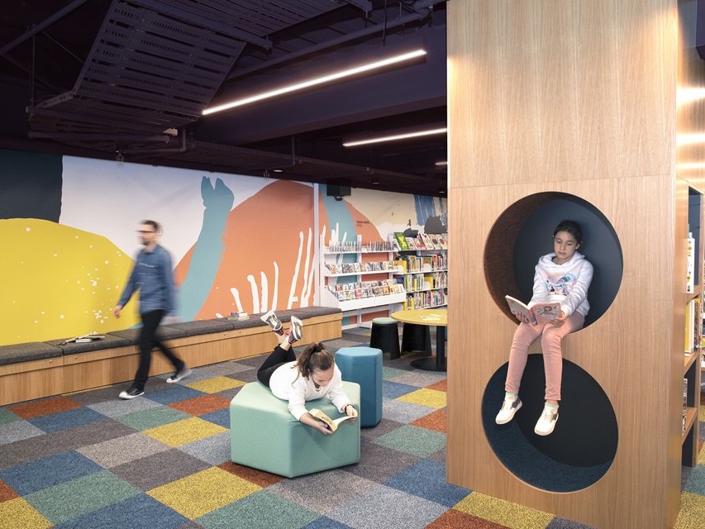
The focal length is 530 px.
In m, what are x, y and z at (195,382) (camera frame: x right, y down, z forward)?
(-1.97, 1.48, 6.67)

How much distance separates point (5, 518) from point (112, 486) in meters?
0.64

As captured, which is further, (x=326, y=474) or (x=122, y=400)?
(x=122, y=400)

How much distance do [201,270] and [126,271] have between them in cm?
122

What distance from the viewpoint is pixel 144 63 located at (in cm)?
422

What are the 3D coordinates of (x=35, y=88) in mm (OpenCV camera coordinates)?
(-3643, -2023, 6158)

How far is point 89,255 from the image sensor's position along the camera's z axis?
689cm

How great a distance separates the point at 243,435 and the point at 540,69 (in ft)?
10.9

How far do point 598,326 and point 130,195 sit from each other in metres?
6.30

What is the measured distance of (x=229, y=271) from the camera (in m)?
8.61

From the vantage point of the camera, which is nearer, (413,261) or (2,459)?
(2,459)

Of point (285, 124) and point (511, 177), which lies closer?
point (511, 177)

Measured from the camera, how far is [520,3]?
10.9 ft

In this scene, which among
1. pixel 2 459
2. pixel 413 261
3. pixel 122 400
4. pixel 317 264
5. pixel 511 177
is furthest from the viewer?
pixel 413 261

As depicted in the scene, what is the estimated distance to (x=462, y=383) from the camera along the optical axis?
364cm

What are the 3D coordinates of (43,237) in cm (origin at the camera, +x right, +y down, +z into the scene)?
(-375, -33, 649)

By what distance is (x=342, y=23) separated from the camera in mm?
5458

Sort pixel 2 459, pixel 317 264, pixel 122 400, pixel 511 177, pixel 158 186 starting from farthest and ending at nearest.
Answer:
pixel 317 264 > pixel 158 186 > pixel 122 400 > pixel 2 459 > pixel 511 177

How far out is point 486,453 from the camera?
11.7ft

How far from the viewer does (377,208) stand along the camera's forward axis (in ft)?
38.6

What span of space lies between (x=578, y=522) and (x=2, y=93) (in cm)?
693

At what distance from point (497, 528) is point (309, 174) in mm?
7191

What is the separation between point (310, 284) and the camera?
10.0m
